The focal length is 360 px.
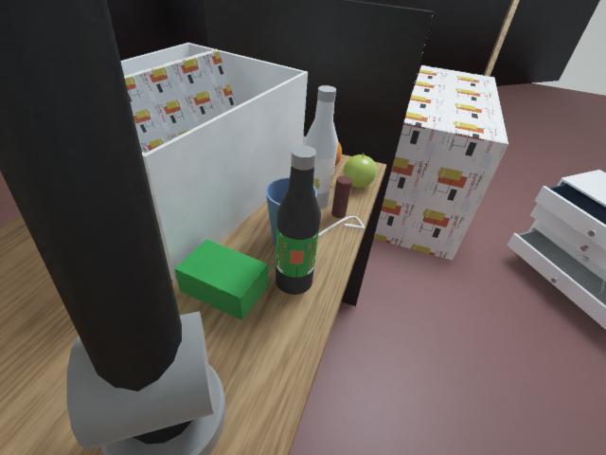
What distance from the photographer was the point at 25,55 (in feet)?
0.516

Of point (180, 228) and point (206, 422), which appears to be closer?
point (206, 422)

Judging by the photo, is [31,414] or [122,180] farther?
[31,414]

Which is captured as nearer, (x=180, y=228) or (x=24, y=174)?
(x=24, y=174)

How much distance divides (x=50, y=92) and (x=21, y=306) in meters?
0.472

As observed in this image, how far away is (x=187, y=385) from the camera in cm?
30.4

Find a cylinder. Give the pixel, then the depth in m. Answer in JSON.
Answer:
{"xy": [341, 196], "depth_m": 0.673}

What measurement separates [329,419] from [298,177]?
3.440ft

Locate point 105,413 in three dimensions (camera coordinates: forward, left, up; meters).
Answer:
(0.287, 0.158, -0.149)

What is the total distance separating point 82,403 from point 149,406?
49 millimetres

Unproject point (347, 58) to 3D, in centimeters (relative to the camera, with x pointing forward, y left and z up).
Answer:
(97.0, -11.9, 45.7)

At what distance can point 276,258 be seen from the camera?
1.742ft

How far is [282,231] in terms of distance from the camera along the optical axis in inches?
19.01

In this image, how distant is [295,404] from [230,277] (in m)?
0.187

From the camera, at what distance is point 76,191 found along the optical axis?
0.195m

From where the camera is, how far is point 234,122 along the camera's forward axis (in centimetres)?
54.4

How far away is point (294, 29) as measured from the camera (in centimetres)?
97.1

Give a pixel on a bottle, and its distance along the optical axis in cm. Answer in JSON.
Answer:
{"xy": [297, 226], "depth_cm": 46.5}

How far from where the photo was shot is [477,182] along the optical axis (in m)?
1.541

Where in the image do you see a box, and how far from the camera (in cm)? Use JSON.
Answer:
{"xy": [222, 278], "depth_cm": 50.6}
